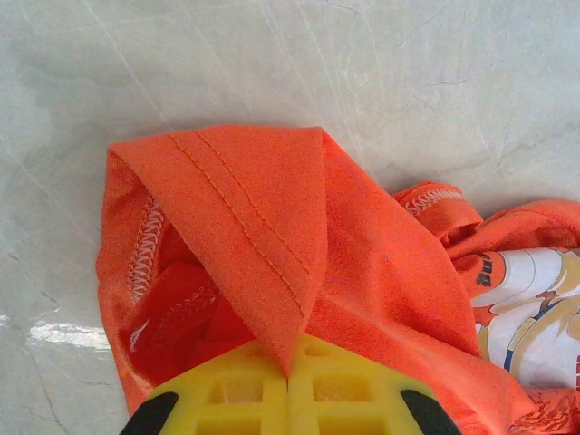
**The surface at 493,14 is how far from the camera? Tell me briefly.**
The depth of the surface at 493,14 is 0.146 metres.

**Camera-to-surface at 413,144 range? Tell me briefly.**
The scene depth at the surface at 413,144 is 0.148 metres.

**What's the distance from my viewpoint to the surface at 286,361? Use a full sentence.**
Measured from the camera, the surface at 286,361 is 0.071 metres away.

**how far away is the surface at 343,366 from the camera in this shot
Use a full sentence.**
The distance between the lens and the surface at 343,366 is 0.072 metres.

